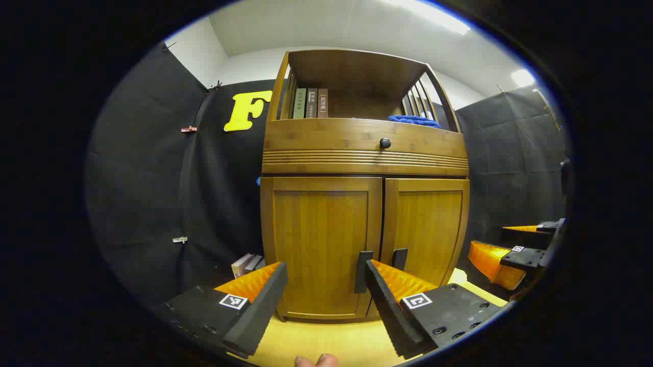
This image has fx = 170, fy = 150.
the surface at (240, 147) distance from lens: 31 inches
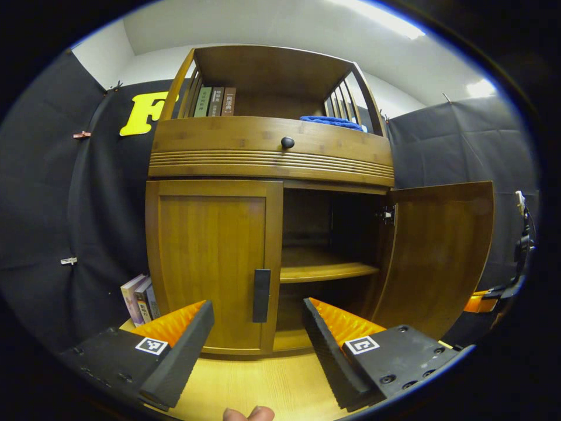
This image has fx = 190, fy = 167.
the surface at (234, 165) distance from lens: 14 inches
